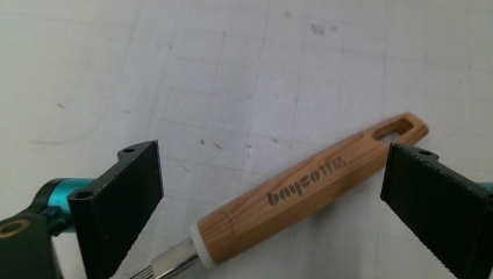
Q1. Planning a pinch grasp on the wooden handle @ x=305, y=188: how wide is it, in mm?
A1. It's about 22 mm across.

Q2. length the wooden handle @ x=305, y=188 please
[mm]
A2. That's around 116 mm.

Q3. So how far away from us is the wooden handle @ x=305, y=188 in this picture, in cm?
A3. The depth is 10.9 cm.

